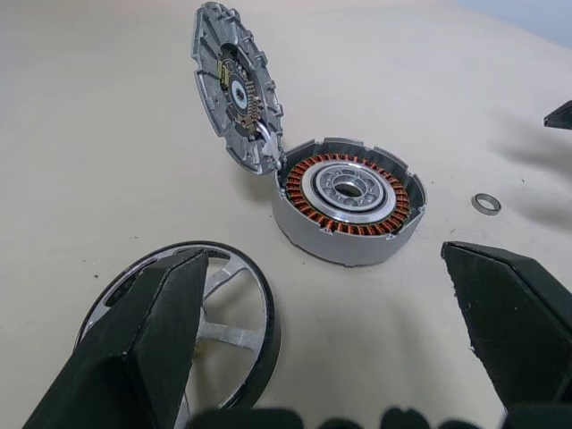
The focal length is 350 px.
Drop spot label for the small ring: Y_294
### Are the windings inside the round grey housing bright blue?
No, they are orange-copper.

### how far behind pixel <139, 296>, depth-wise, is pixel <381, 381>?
8.7 cm

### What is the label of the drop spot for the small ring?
Y_294

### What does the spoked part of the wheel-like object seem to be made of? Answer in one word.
Metal

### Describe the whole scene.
Parts that look like a disassembled motor are spread on a pale surface. A round grey housing with copper-colored windings sits near the middle, with a toothed disc-shaped part tilted up beside it, a spoked wheel-like part at the lower left and a little ring to the right. Dark gripper fingers reach in from the lower edges.

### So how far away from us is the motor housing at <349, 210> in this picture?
19.2 cm

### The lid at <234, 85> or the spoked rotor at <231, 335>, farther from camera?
the lid

